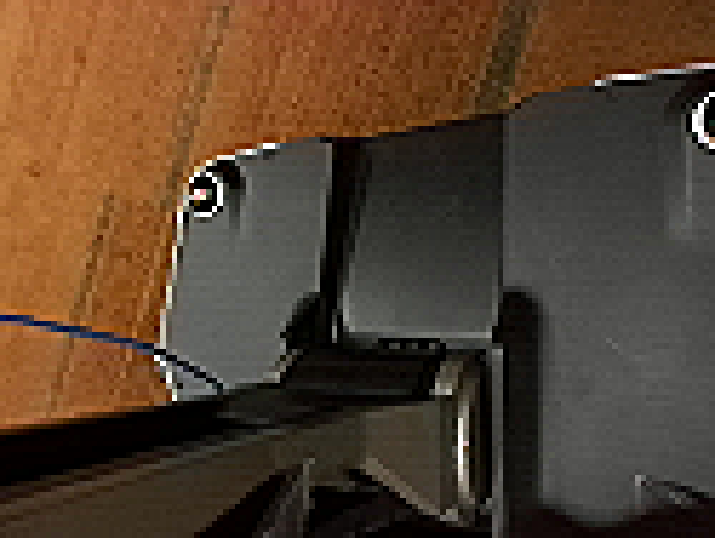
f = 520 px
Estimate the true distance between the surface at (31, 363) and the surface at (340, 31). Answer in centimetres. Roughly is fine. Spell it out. ninety-eight centimetres
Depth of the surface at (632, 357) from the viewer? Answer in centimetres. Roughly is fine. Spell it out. thirty-eight centimetres
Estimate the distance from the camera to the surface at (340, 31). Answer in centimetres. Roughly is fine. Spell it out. eighty-nine centimetres
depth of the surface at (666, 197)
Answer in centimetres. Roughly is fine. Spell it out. thirty-eight centimetres
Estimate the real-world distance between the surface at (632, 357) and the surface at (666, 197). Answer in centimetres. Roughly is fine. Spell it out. thirteen centimetres
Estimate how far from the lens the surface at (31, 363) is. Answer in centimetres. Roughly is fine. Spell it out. one hundred twenty centimetres
